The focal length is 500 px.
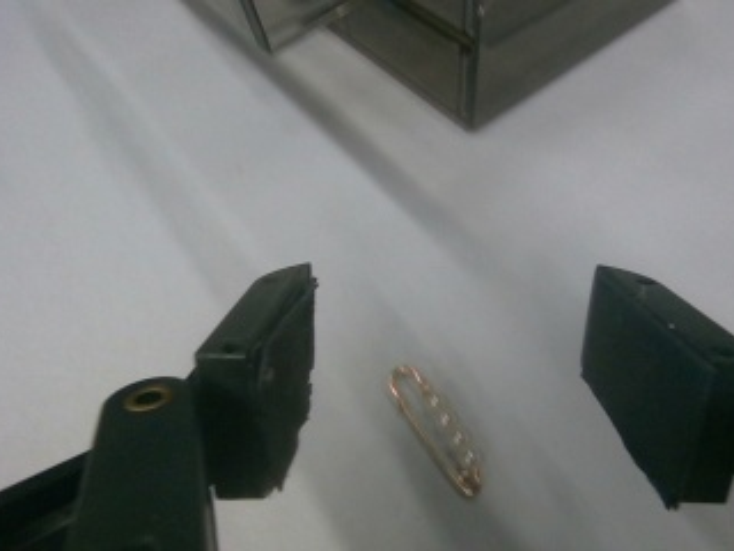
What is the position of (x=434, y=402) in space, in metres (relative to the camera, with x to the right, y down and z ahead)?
(0.019, 0.035, 0.137)

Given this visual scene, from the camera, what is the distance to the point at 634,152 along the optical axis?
176mm

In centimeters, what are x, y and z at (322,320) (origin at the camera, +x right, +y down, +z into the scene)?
(-1.4, 1.4, 15.7)

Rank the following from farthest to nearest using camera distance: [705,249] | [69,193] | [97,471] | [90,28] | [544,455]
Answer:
[90,28] → [69,193] → [705,249] → [544,455] → [97,471]

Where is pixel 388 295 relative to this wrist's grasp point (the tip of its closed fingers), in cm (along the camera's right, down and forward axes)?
(-0.9, 0.0, 4.7)

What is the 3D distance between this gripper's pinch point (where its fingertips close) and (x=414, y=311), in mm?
43

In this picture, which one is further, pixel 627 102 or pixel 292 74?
pixel 292 74

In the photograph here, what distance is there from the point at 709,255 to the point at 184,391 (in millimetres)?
157

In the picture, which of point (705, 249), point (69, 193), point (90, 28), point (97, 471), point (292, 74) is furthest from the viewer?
point (90, 28)

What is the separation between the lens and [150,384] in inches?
2.83

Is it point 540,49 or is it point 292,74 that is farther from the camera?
point 292,74

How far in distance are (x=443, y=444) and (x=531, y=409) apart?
2.6 cm

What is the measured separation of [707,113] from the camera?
0.595 feet

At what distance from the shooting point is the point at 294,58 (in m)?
0.229

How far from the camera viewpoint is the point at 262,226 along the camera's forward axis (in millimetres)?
179

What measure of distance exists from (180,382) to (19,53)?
0.264m

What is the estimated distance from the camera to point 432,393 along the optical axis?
0.139 metres

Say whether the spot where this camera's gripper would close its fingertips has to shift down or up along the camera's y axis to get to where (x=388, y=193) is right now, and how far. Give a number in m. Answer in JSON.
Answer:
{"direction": "up", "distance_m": 0.036}

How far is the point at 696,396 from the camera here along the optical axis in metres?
0.065

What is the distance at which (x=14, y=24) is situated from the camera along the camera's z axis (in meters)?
0.270

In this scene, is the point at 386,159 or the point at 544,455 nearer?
the point at 544,455

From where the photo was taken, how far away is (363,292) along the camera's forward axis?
16.0 cm

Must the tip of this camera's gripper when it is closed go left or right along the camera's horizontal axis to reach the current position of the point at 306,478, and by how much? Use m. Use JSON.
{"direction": "left", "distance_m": 0.032}

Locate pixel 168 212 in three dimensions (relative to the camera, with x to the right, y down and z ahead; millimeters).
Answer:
(-73, -23, 189)

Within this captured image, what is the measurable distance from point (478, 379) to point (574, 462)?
0.106 ft

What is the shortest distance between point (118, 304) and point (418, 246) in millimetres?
101

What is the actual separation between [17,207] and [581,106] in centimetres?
22.2
